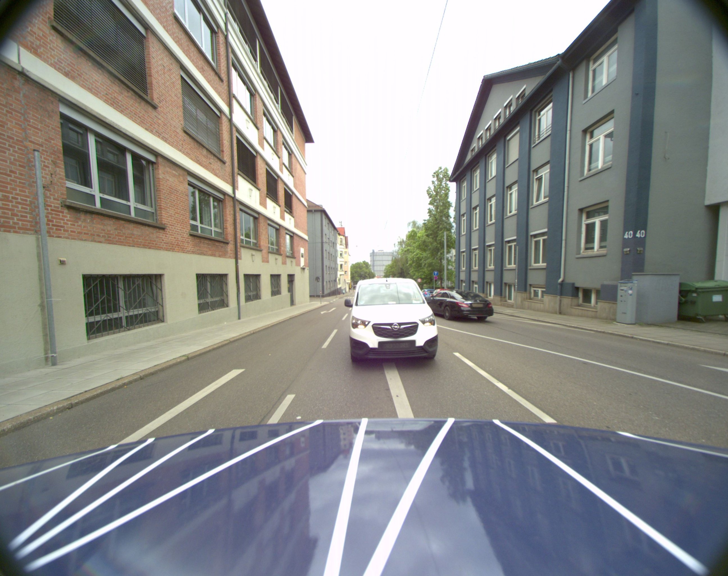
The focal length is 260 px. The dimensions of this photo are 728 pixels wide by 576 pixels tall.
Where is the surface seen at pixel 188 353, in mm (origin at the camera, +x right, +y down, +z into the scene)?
(-4685, 1673, 6786)

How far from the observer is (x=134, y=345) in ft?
23.3

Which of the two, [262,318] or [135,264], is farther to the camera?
[262,318]

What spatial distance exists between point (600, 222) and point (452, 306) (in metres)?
7.86

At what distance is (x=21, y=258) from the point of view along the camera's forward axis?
4803mm

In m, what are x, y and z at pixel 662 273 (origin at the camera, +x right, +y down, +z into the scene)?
(11.61, -0.67, 9.98)

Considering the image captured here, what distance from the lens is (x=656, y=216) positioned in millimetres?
9833

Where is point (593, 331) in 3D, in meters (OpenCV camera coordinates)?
(8.44, 1.51, 9.47)

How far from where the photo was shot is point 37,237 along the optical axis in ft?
16.1

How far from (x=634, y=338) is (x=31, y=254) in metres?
15.5

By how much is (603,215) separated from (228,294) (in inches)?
761

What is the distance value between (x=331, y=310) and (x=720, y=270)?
64.1 feet

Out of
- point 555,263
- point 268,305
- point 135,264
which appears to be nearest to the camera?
point 135,264

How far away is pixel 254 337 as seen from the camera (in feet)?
31.7

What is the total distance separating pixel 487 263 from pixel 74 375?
24025 mm

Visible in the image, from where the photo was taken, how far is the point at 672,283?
30.5 feet

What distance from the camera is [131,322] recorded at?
285 inches

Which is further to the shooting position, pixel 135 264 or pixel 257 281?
pixel 257 281

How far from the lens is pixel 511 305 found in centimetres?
1809

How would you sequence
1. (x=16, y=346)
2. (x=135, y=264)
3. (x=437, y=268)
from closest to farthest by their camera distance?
(x=16, y=346), (x=135, y=264), (x=437, y=268)

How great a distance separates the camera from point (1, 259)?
14.9 feet

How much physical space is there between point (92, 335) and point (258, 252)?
980cm

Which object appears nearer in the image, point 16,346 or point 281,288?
point 16,346
